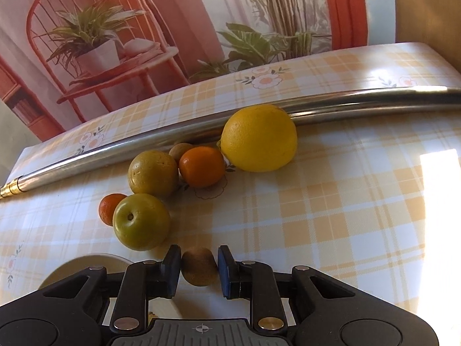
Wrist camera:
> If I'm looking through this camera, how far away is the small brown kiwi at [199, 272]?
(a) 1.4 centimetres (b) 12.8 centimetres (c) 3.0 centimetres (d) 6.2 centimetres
b
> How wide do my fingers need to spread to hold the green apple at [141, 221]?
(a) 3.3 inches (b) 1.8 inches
b
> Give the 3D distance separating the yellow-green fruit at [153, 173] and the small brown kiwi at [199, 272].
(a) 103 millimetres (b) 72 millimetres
a
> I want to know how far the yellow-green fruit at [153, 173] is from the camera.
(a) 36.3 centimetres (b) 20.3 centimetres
b
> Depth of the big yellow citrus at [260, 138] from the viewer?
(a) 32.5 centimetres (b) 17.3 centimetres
b
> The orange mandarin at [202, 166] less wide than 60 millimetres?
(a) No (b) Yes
b
